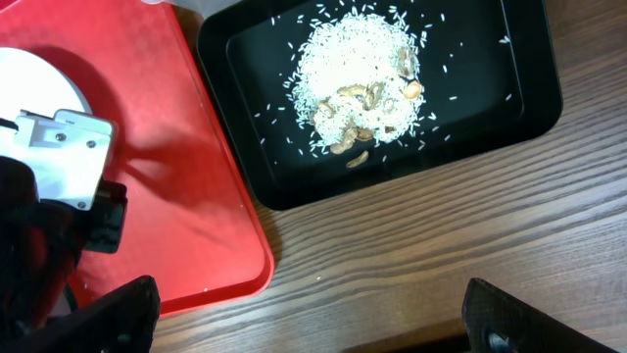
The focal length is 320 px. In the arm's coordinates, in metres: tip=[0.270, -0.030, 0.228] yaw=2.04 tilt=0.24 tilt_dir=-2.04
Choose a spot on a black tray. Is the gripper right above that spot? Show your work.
Black tray: at (497, 70)
Spot straight below the gripper: (344, 156)
Offset right in the image ≈ 0.132 m
Offset up in the image ≈ 0.082 m
Image right, in the arm's axes = (cos(yaw), sin(yaw)) = (cos(2.04), sin(2.04)) = (-0.452, 0.892)
Image up, in the arm's axes = (-sin(yaw), cos(yaw)) = (-0.892, -0.452)
Move = offset right × image right + offset up × image up = 0.132 × (-0.452, 0.892) + 0.082 × (-0.892, -0.452) = (-0.133, 0.081) m
New position = tip + move = (0.270, -0.030) + (-0.133, 0.081) = (0.137, 0.051) m
Length of the move = √((-0.133)² + 0.081²) = 0.156 m
Lined up (within 0.02 m)? 0.156 ≥ 0.02, so no
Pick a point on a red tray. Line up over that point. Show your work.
Red tray: at (194, 243)
Spot straight below the gripper: (344, 156)
Offset right in the image ≈ -0.175 m
Offset up in the image ≈ -0.113 m
Image right, in the arm's axes = (cos(yaw), sin(yaw)) = (cos(2.04), sin(2.04)) = (-0.452, 0.892)
Image up, in the arm's axes = (-sin(yaw), cos(yaw)) = (-0.892, -0.452)
Move = offset right × image right + offset up × image up = -0.175 × (-0.452, 0.892) + (-0.113) × (-0.892, -0.452) = (0.180, -0.105) m
New position = tip + move = (0.270, -0.030) + (0.180, -0.105) = (0.450, -0.135) m
Length of the move = √(0.180² + (-0.105)²) = 0.208 m
Already lined up (within 0.02 m)? 0.208 ≥ 0.02, so no
